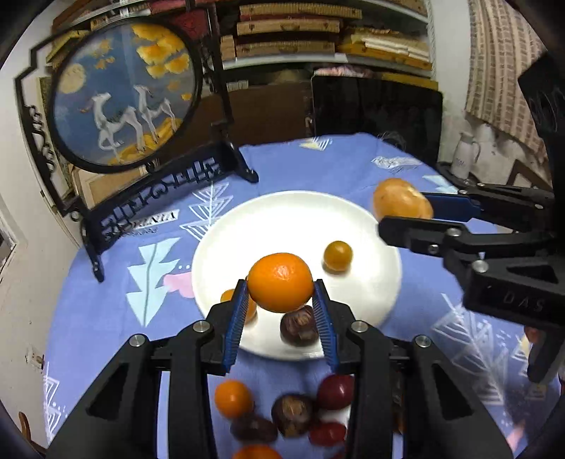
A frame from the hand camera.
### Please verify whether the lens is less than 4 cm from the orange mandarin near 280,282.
No.

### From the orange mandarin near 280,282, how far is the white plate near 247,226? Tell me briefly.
Somewhere around 22.6 cm.

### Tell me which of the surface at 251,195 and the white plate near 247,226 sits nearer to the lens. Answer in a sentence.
It's the white plate near 247,226.

